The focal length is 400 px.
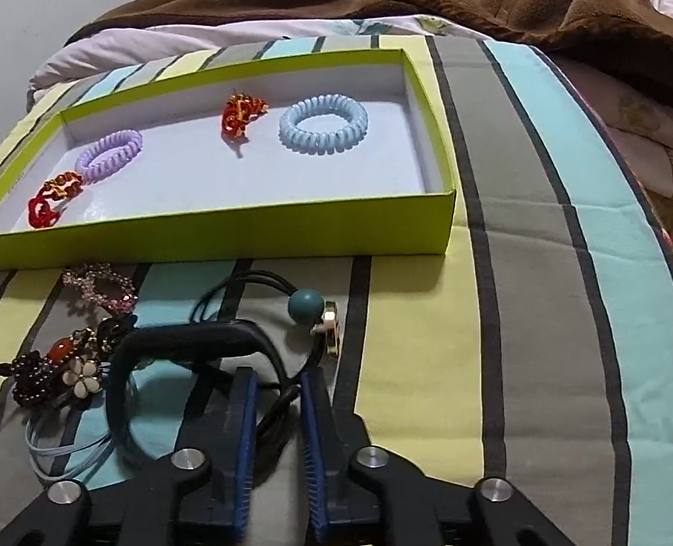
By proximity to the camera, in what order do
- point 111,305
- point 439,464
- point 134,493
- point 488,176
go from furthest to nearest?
point 488,176, point 111,305, point 439,464, point 134,493

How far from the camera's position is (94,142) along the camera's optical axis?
26.9 centimetres

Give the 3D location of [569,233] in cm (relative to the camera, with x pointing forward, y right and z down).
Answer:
(16.7, 11.1, -1.9)

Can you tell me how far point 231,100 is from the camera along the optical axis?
24.3cm

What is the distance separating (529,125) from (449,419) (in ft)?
0.636

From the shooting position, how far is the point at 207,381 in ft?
0.455

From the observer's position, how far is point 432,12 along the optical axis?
47.3cm

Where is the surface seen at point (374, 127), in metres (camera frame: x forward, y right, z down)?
(0.231, 0.024, -0.087)

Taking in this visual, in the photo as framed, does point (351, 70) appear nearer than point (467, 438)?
No

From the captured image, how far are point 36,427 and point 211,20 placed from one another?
68.1 centimetres

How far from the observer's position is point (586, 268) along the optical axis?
0.154 metres

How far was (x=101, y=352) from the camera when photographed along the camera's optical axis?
136 millimetres

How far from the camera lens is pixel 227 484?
70 millimetres

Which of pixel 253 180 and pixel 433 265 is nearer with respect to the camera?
pixel 433 265

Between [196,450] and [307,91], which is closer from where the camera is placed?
[196,450]

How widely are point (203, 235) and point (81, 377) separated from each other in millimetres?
77

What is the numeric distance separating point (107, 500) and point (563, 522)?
0.128 metres

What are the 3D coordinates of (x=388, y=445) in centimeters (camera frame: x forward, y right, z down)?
(12.0, 1.8, 5.5)

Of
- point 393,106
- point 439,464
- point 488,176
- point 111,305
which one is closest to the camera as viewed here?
point 439,464

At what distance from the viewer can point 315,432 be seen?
0.089 metres

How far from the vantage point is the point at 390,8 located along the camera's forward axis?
1.618 ft

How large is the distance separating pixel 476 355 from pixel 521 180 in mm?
105

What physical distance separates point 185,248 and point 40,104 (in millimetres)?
407
